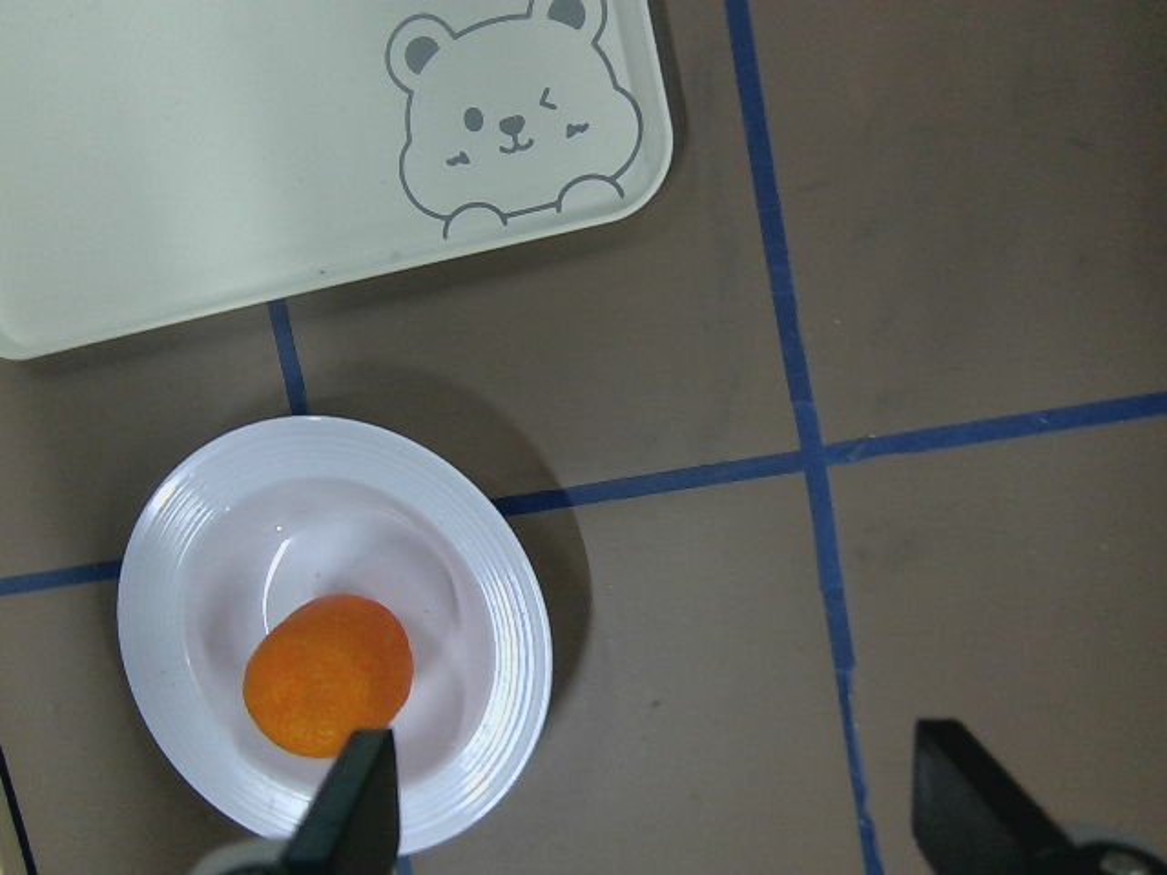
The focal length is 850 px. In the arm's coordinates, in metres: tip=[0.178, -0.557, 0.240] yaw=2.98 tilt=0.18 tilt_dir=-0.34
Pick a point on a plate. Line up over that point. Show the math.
Plate: pixel (289, 511)
Going straight down, the gripper lands at: (705, 516)
Error right in the picture ≈ -0.202 m
Error up in the picture ≈ 0.005 m
Picture right, in the arm's axes = (cos(yaw), sin(yaw)) = (cos(2.98), sin(2.98)) = (-0.987, 0.161)
Picture up, in the arm's axes = (-sin(yaw), cos(yaw)) = (-0.161, -0.987)
Move = error right × picture right + error up × picture up = -0.202 × (-0.987, 0.161) + 0.005 × (-0.161, -0.987) = (0.199, -0.037) m
Target = tip + move = (0.178, -0.557) + (0.199, -0.037) = (0.377, -0.594) m
Distance to move = √(0.199² + (-0.037)²) = 0.202 m
Lined up to begin with (within 0.02 m)? 0.202 ≥ 0.02, so no
